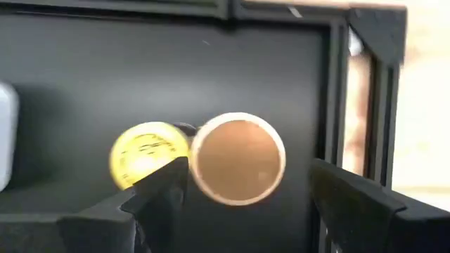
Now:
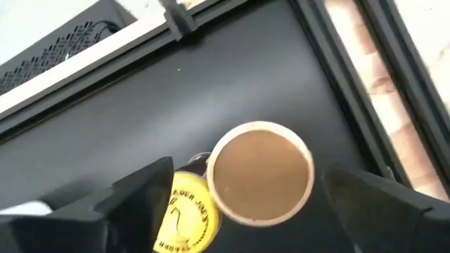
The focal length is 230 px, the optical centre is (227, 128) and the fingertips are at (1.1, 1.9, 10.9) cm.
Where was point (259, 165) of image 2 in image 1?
[242, 150]
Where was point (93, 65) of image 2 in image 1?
out of view
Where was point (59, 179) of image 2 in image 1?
[39, 77]
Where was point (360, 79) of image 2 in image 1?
[343, 131]
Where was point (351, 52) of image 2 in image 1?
[348, 107]
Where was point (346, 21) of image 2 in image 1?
[357, 80]
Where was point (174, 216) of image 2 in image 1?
[151, 157]
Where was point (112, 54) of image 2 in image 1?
out of view
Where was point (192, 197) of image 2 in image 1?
[173, 150]
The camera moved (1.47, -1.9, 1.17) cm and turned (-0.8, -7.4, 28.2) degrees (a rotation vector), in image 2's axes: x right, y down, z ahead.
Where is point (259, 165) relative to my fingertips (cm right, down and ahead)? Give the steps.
Same point in image 1: (242, 150)
Lens distortion: small
Corrected for the turn = (242, 150) rotated by (0.8, 7.4, -28.2) degrees = (279, 130)
Parallax in y = 130 - 165 = -35 px
Pixels from centre = 130 - 128 = 2 px
Depth = (focal length * move down - pixels from centre * move ahead) / parallax = (230 * (-1.9) - 2 * 1.17) / (-35) = (-437 - 2.34) / (-35) = -439.34 / (-35) = 12.6 cm
Right of the camera = (x - centre x) * depth / focal length = (259 - 227) * 12.6 / 230 = 1.8 cm
Down from the camera = (y - centre y) * depth / focal length = (165 - 128) * 12.6 / 230 = 2.0 cm
From the fingertips = (right, down, depth) - fingertips = (1.8, 2.0, 12.6) - (1.1, 1.9, 10.9) = (0.7, 0.1, 1.7) cm
Is that point where the fingertips would close? maybe
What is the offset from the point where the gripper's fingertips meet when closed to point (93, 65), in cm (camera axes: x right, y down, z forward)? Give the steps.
Same point in image 1: out of view, so can't triangulate
Depth ~ 22.4 cm
Right of the camera ~ -13.2 cm
Down from the camera ~ -6.2 cm
From the fingertips = (right, down, depth) - fingertips = (-13.2, -6.2, 22.4) - (1.1, 1.9, 10.9) = (-14.3, -8.1, 11.5) cm
Is that point where the fingertips would close? no
